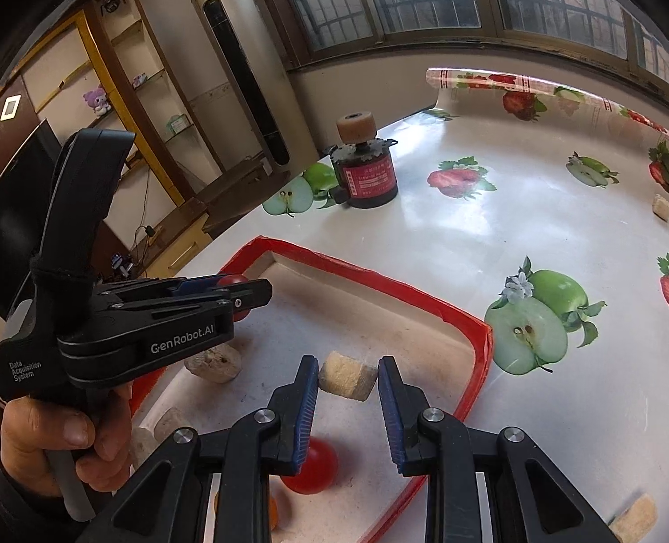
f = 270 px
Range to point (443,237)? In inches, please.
8.3
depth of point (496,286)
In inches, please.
6.5
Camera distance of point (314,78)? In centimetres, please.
151.4
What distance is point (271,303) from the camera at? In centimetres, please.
21.7
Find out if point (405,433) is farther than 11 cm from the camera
No
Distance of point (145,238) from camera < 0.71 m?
No
